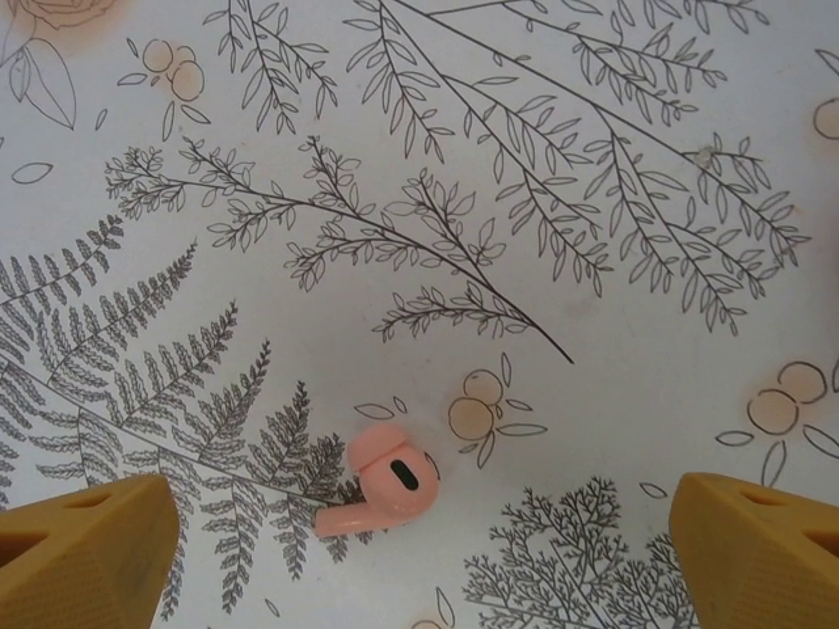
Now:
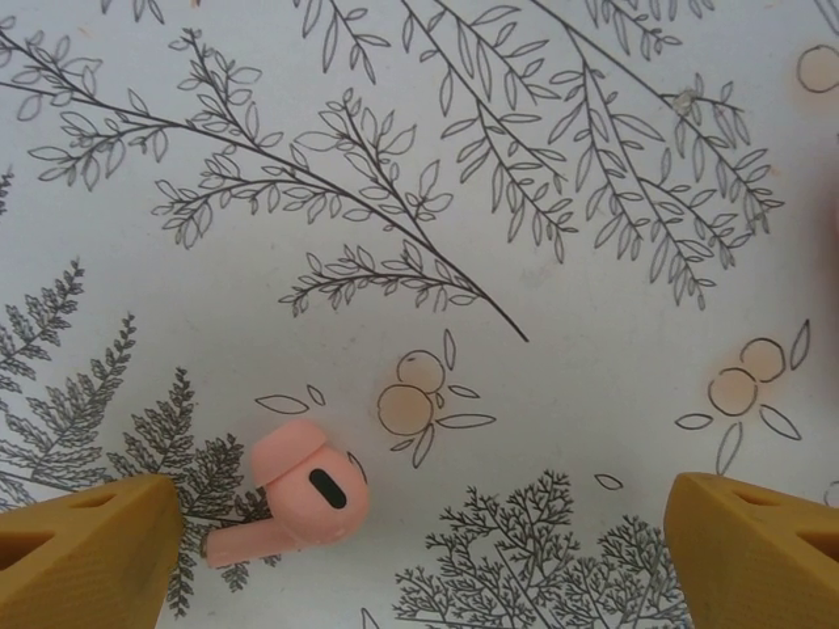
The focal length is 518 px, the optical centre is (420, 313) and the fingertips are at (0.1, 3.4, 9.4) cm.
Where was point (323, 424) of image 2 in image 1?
[405, 428]
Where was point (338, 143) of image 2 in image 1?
[416, 209]
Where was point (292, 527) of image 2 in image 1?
[378, 506]
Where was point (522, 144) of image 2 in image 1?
[562, 201]
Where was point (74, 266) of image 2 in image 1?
[231, 306]
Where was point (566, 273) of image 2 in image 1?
[605, 305]
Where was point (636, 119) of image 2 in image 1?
[661, 175]
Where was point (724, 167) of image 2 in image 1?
[747, 209]
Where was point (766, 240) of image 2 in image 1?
[795, 272]
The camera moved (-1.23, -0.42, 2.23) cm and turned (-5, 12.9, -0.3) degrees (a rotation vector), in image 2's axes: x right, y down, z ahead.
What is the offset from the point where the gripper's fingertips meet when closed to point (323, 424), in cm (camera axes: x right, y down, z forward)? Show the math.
In image 1: (405, 428)
Lens distortion: small
With the camera's turn undone = (405, 428) rotated by (5, -12.9, 0.3) degrees = (286, 384)
Parallax in y = 384 - 424 = -40 px
Pixels from centre = 384 - 313 = 71 px
Depth = (focal length * move down - pixels from centre * move ahead) / parallax = (518 * (-0.42) - 71 * 2.23) / (-40) = (-217.56 - 158.33) / (-40) = -375.89 / (-40) = 9.4 cm
Right of the camera = (x - centre x) * depth / focal length = (323 - 420) * 9.4 / 518 = -1.8 cm
Down from the camera = (y - centre y) * depth / focal length = (424 - 313) * 9.4 / 518 = 2.0 cm
Offset = (right, down, depth) - fingertips = (-1.8, 2.0, 9.4) - (0.1, 3.4, 9.4) = (-1.9, -1.4, 0.0) cm
Between the fingers? maybe
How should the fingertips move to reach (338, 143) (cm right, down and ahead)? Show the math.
In image 1: (416, 209)
Lens distortion: small
With the camera's turn undone = (416, 209) rotated by (5, -12.9, 0.3) degrees = (296, 157)
Parallax in x = 296 - 338 = -42 px
Pixels from centre = 296 - 420 = -124 px
Depth = (focal length * move right - pixels from centre * move ahead) / parallax = (518 * (-1.23) - (-124) * 2.23) / (-42) = (-637.14 - (-276.52)) / (-42) = -360.62 / (-42) = 8.6 cm
Right of the camera = (x - centre x) * depth / focal length = (338 - 420) * 8.6 / 518 = -1.4 cm
Down from the camera = (y - centre y) * depth / focal length = (143 - 313) * 8.6 / 518 = -2.8 cm
Offset = (right, down, depth) - fingertips = (-1.4, -2.8, 8.6) - (0.1, 3.4, 9.4) = (-1.5, -6.2, -0.8) cm
Between the fingers? no
